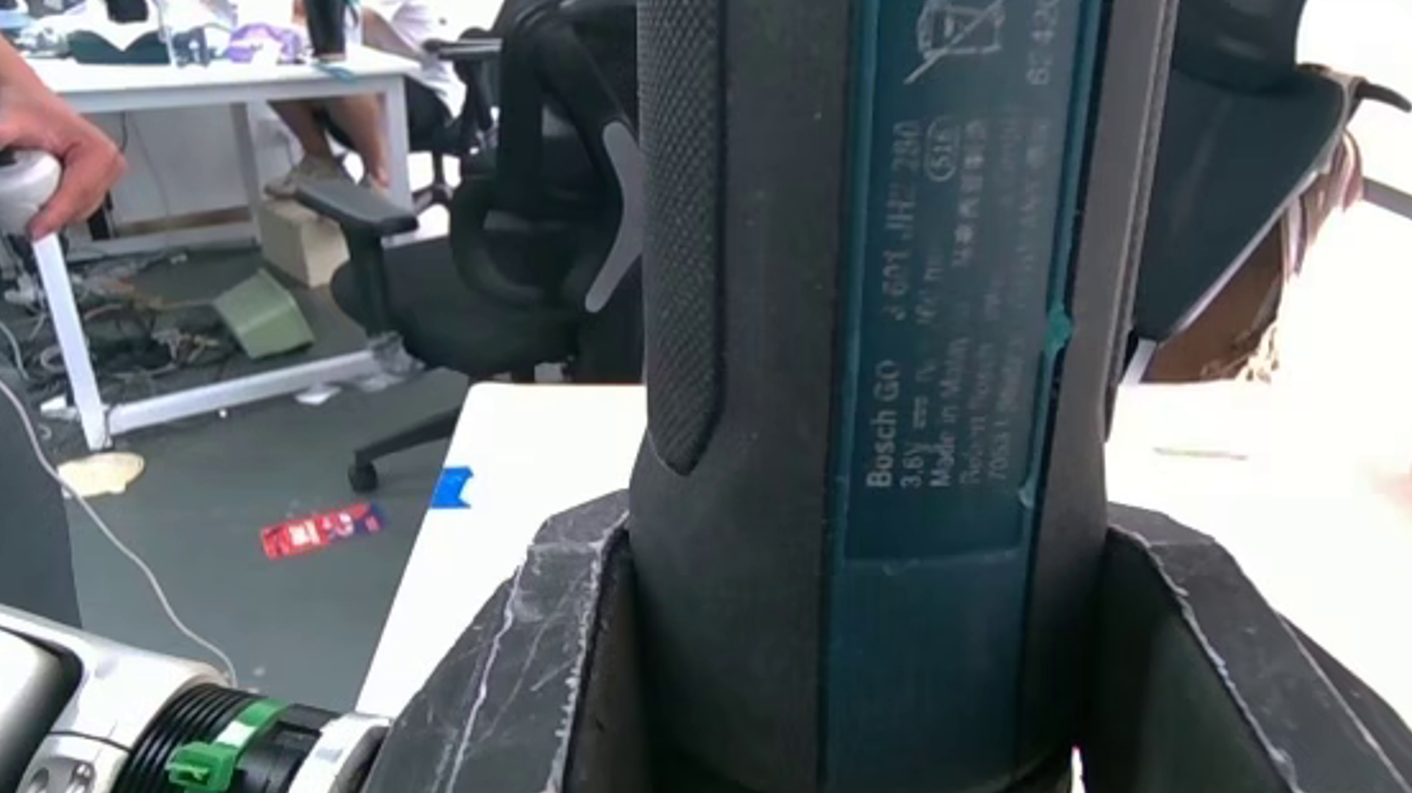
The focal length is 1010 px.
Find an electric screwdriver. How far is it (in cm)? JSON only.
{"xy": [909, 29], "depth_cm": 5.8}
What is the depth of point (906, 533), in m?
0.067
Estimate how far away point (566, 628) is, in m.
0.068
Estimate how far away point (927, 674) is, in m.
0.071
